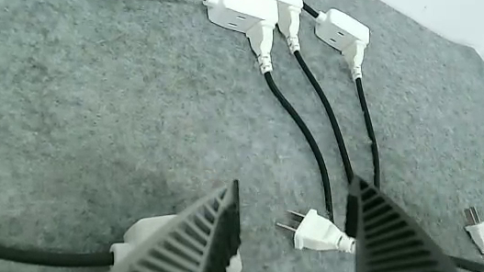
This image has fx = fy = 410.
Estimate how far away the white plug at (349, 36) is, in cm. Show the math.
True span ≈ 3.6 cm
Opposite edges: (335, 49), (363, 25)
Span in the image = √((363 - 335)² + (49 - 25)²) = 37 px
Depth = focal length · true span / span in the image = 410 · 3.6 / 37 = 39.9 cm
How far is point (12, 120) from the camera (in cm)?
18.9
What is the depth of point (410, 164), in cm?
39.3
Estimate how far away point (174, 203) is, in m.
0.217
